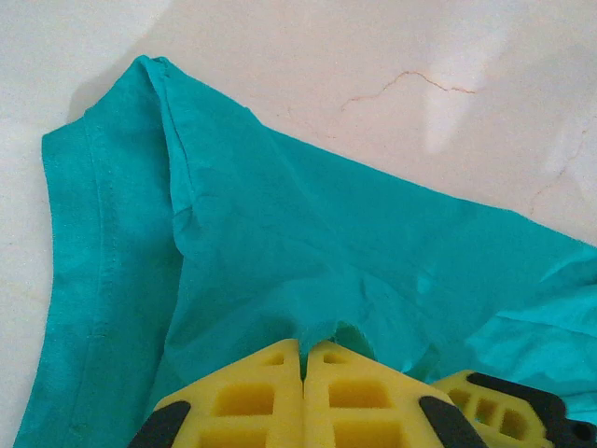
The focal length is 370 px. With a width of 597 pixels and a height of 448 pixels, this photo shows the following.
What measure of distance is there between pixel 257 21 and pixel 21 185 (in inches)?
5.46

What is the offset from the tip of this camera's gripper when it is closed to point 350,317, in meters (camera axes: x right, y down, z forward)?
(0.025, 0.015, 0.100)

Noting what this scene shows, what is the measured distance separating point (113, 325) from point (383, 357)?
0.138 meters

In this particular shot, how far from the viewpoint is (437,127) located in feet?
0.830

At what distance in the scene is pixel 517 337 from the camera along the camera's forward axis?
0.264 meters

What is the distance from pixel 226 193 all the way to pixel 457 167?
6.72 inches

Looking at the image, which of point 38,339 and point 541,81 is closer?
point 38,339

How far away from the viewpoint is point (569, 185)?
0.324 meters

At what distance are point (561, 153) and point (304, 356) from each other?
1.133ft

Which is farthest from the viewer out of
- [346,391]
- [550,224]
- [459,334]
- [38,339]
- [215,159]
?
[550,224]

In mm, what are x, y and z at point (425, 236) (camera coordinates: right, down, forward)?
(81, 8, 235)

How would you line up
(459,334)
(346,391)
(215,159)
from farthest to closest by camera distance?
(459,334) → (215,159) → (346,391)

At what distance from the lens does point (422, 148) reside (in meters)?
0.244

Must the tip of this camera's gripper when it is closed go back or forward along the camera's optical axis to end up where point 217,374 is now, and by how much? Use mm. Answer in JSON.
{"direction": "back", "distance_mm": 20}

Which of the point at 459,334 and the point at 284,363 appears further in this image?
the point at 459,334

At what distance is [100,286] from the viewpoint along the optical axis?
0.490 feet

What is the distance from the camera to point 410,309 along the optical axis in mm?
222

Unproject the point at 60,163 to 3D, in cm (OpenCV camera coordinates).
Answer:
(-9.4, -2.4, 14.3)

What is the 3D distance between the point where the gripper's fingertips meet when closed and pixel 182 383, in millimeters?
83

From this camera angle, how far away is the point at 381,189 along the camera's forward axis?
221 millimetres

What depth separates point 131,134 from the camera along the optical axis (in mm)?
157

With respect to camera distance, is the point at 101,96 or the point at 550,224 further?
the point at 550,224

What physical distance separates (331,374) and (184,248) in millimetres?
111

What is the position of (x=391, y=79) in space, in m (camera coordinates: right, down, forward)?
(0.060, -0.093, 0.236)

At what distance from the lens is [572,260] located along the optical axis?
285mm

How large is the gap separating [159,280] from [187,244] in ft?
0.065

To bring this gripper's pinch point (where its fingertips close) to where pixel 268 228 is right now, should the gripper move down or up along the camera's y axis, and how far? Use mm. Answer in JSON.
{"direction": "up", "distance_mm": 33}
